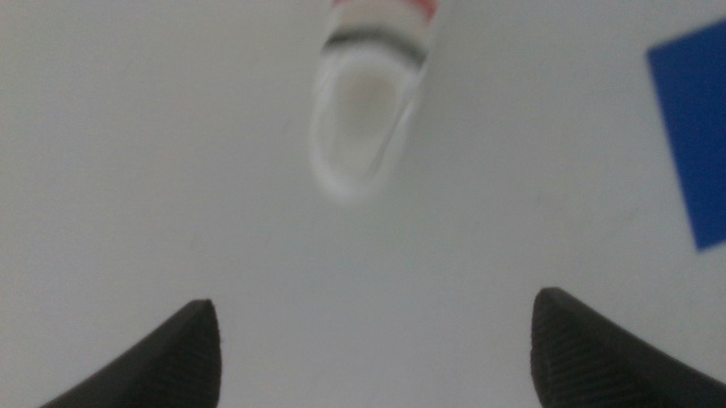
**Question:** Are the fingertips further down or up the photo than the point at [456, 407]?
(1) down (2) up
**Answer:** (2)

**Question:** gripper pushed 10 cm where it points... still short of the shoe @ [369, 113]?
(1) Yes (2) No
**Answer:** (1)

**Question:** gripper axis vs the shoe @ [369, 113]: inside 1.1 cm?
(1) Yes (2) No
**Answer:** (2)

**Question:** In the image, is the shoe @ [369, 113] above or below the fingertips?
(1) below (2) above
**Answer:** (2)

